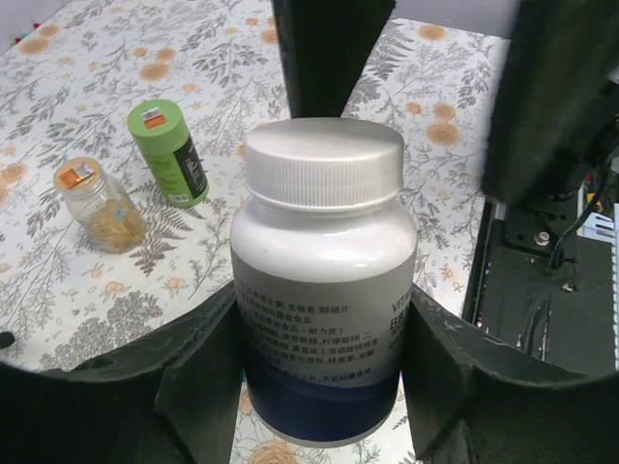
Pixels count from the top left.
Question: i need the depth for the point at (278,261)
Answer in centimeters. No need to be exact. Just the number.
Answer: 9

Question: The point at (570,341) is how far from the camera, in centimeters? No need to be exact. Just the number.
Answer: 36

Question: Do you think the point at (131,49) or the point at (449,331) is closer to the camera?
Answer: point at (449,331)

Question: Estimate the distance from the camera to the point at (183,177). Answer in centimeters. No need to be exact. Just the number.
Answer: 42

